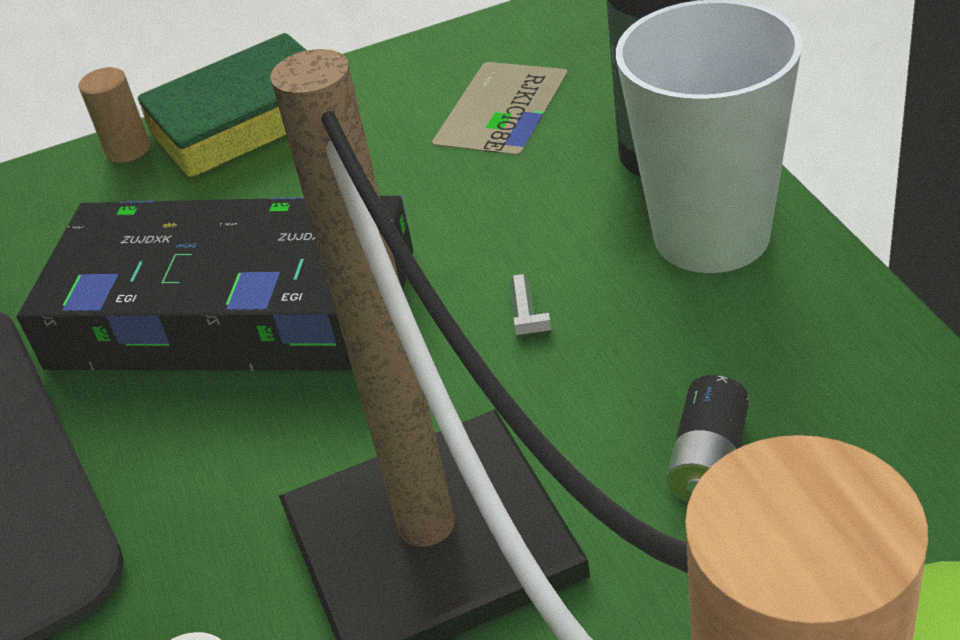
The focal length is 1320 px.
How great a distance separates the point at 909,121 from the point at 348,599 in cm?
73.3

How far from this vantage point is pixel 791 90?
0.58m

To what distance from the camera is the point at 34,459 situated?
592mm

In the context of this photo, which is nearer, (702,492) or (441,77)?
(702,492)

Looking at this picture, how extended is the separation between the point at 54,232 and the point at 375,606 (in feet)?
1.12

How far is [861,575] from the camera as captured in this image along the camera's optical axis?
0.487 feet

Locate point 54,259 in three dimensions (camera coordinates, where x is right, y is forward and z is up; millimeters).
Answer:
(-210, 654, 30)

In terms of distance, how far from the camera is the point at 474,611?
49.9cm

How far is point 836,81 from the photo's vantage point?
1.84m

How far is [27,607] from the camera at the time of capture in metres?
0.53

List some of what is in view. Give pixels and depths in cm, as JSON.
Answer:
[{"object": "battery", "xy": [706, 430], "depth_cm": 53.0}, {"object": "card", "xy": [500, 108], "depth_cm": 76.4}]

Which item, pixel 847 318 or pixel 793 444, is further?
pixel 847 318

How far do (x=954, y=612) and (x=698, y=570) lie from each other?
27.7 centimetres

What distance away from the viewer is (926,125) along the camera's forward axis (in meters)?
1.04

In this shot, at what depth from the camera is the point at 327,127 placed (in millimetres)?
382

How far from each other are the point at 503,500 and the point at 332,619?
0.272 feet

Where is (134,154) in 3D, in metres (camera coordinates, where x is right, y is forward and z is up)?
(-0.202, 0.775, 0.097)

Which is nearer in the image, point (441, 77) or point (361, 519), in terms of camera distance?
point (361, 519)
